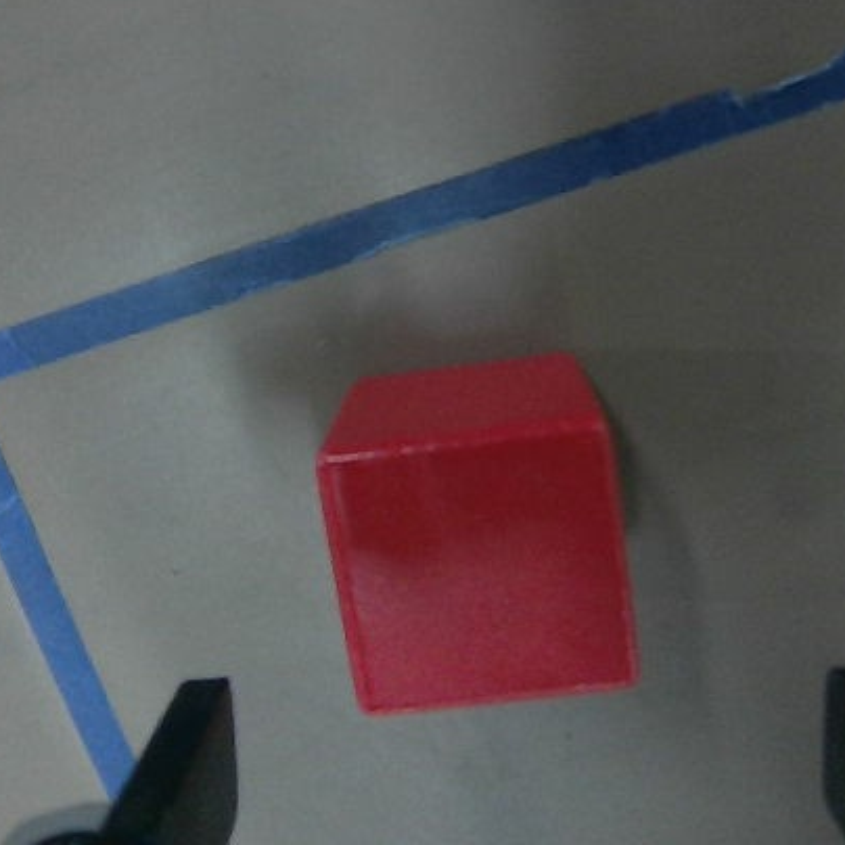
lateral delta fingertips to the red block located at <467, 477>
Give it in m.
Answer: Left: 0.009 m.
